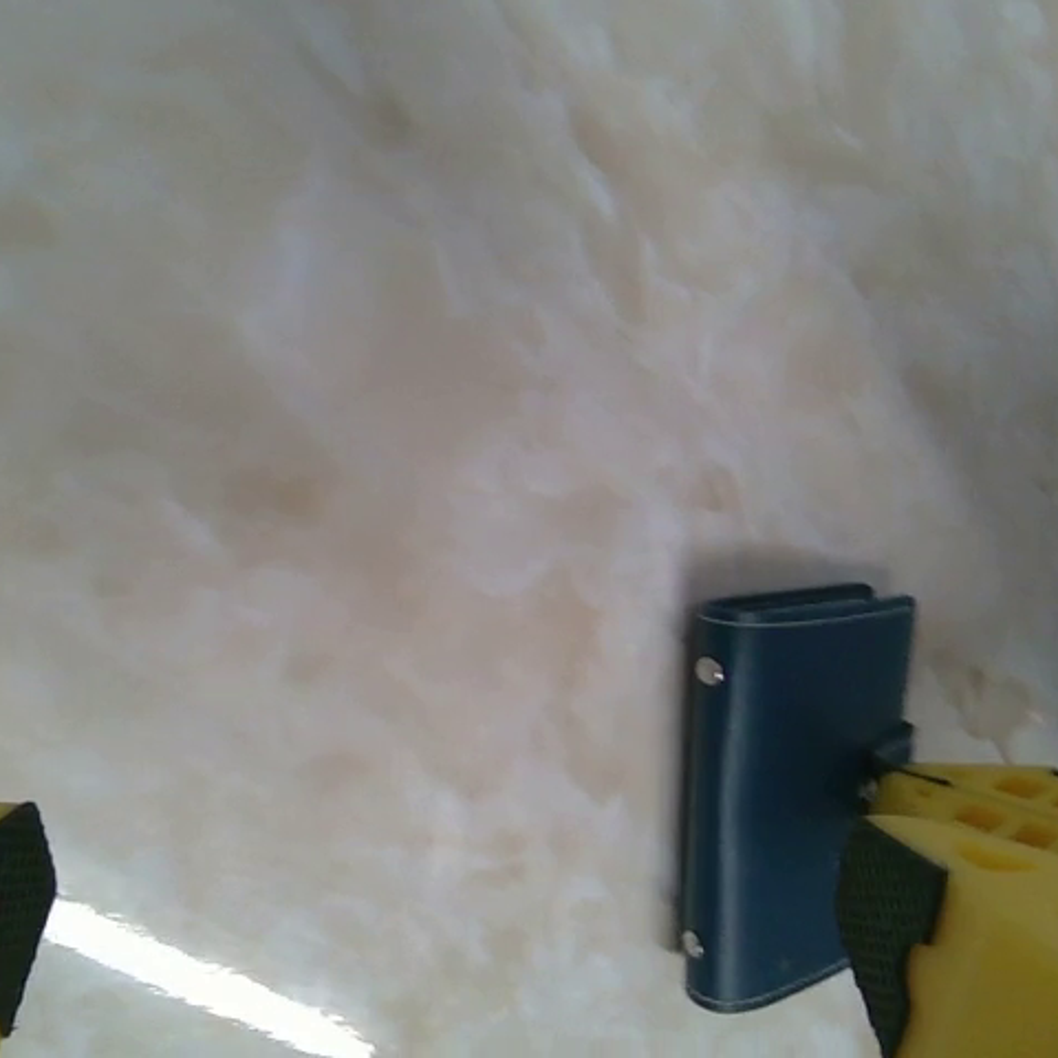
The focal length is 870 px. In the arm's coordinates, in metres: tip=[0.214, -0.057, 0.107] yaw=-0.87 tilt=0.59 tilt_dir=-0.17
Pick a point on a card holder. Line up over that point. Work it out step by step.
Card holder: pixel (796, 673)
Where the gripper would land: (230, 663)
Offset right in the image ≈ 0.136 m
Offset up in the image ≈ -0.010 m
Image right, in the arm's axes = (cos(yaw), sin(yaw)) = (cos(-0.87), sin(-0.87)) = (0.645, -0.764)
Image up, in the arm's axes = (-sin(yaw), cos(yaw)) = (0.764, 0.645)
Move = offset right * image right + offset up * image up = 0.136 * (0.645, -0.764) + (-0.010) * (0.764, 0.645) = (0.080, -0.110) m
New position = tip + move = (0.214, -0.057) + (0.080, -0.110) = (0.294, -0.167) m
Length of the move = sqrt(0.080^2 + (-0.110)^2) = 0.136 m
Already lined up (within 0.02 m)? 0.136 >= 0.02, so no
